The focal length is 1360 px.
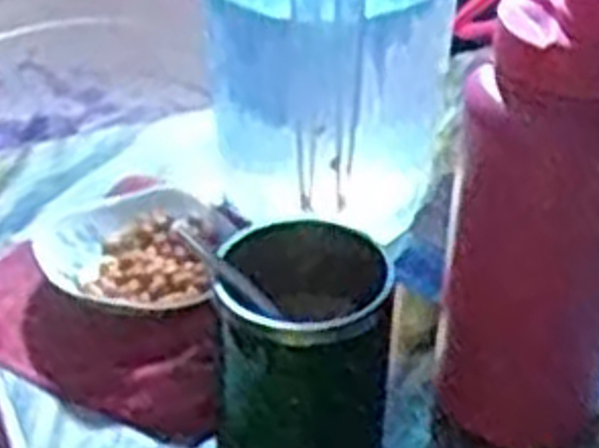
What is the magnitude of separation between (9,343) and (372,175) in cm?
22.5

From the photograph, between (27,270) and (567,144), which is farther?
(27,270)

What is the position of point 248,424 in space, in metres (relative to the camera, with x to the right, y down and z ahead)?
(-0.025, 0.100, 0.685)

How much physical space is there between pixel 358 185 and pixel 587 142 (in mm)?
217

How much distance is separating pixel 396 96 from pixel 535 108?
0.640ft

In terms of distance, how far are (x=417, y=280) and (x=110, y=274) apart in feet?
0.56

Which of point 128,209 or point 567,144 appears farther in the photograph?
point 128,209

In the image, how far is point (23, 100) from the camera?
1.30 metres

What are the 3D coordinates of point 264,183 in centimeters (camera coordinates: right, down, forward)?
(-2.2, -2.6, 87.5)

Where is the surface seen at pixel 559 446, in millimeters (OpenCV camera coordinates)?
(133, 114, 691)

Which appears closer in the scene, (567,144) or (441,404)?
(567,144)

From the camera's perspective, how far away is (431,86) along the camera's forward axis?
792mm

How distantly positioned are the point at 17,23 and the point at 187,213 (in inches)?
19.73

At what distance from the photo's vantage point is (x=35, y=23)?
1214 millimetres

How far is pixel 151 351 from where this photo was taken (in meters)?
0.72

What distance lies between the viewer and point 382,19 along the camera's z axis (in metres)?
0.70

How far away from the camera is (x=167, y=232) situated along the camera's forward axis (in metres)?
0.77

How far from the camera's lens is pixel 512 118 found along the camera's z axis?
0.60 meters

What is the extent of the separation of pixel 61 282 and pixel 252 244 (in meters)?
0.15

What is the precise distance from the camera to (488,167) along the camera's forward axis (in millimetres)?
620

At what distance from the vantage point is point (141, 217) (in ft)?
2.53
